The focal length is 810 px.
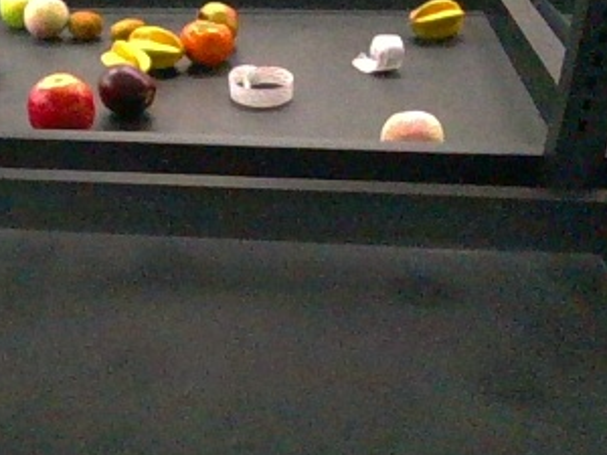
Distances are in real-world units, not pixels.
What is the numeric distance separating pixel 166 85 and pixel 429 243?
54.2cm

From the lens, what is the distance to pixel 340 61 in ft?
4.408

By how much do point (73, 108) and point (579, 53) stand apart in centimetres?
63.2

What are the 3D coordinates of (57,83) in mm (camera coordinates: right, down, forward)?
(-339, -198, 1074)

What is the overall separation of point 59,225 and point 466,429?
48.5 centimetres

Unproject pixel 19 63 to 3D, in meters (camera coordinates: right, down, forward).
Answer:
(-0.474, -0.274, 1.290)

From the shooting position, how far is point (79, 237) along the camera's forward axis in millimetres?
890

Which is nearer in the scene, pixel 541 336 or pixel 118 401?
pixel 118 401

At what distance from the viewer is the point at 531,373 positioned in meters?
0.757

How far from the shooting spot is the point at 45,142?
0.937 m

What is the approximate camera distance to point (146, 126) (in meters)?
1.128

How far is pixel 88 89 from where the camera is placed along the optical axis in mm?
1100

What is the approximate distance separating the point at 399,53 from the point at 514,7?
10.21 inches

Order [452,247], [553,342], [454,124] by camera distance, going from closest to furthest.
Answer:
[553,342]
[452,247]
[454,124]

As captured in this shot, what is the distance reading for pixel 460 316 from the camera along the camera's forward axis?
0.817 m

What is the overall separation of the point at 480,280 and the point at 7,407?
1.600ft

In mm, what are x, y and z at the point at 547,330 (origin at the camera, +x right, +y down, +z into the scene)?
(231, 98, 808)

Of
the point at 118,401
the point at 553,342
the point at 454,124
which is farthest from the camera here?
the point at 454,124

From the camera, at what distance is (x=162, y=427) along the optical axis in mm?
675

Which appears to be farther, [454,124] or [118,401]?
[454,124]

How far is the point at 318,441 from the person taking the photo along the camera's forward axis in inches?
26.61

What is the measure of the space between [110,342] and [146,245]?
156 mm

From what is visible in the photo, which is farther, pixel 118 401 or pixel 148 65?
pixel 148 65
